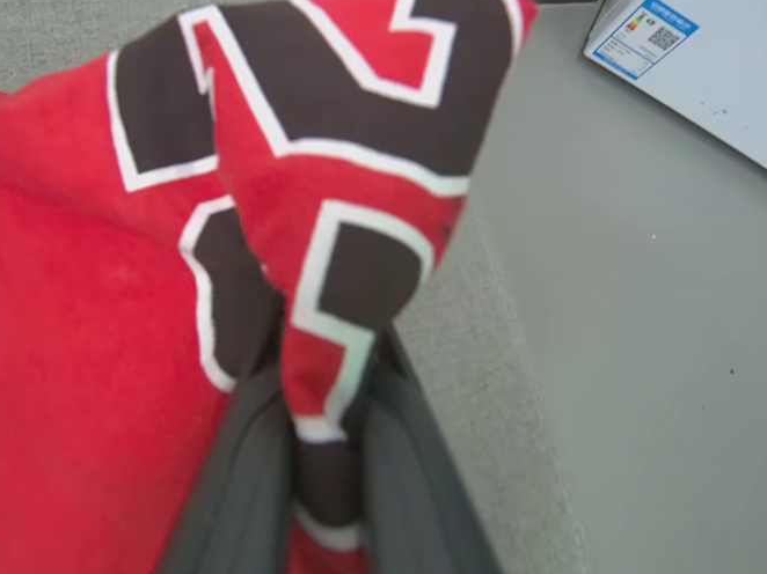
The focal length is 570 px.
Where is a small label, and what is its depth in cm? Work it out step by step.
Location: (654, 31)
Edges: (615, 70), (675, 10)
Apparent span = sqrt((675 - 615)^2 + (70 - 10)^2) = 85 px
True span ≈ 10.2 cm
Depth = focal length * true span / apparent span = 570 * 10.2 / 85 = 68.4 cm
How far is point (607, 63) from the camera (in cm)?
77.2
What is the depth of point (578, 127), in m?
0.780
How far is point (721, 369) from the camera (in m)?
0.693
